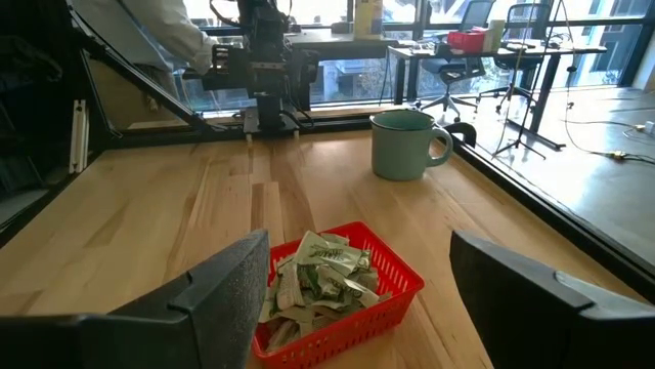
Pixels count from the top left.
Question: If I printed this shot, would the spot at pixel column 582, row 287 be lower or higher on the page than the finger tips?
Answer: lower

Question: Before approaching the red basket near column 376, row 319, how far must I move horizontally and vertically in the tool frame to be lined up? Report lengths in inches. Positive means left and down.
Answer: (-1.0, 6.0)

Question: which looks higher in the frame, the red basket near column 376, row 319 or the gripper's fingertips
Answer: the gripper's fingertips

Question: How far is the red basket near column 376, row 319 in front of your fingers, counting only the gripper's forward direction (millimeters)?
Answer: 133

